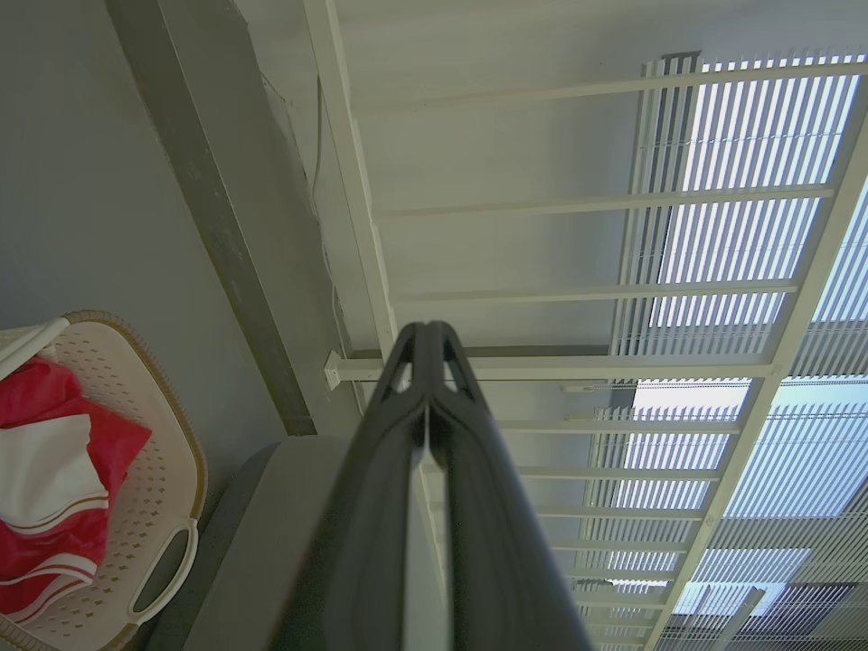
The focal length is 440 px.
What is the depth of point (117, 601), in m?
0.413
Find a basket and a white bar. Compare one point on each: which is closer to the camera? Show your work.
Basket: at (91, 620), depth ≈ 39.2 cm
White bar: at (522, 209), depth ≈ 79.7 cm
Comparison: 39.2 < 79.7
Answer: basket
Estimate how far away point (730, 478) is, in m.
1.112
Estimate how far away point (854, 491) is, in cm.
125.0
